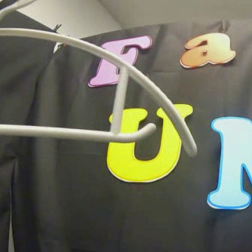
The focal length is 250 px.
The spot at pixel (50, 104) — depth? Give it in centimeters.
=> 113.3
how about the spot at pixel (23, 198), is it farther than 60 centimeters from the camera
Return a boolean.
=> true
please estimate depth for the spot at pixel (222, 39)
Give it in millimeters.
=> 943
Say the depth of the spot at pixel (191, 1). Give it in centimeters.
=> 227.2
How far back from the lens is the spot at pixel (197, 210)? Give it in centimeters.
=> 57.4
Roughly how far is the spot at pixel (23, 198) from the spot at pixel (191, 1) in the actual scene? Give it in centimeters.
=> 251.4
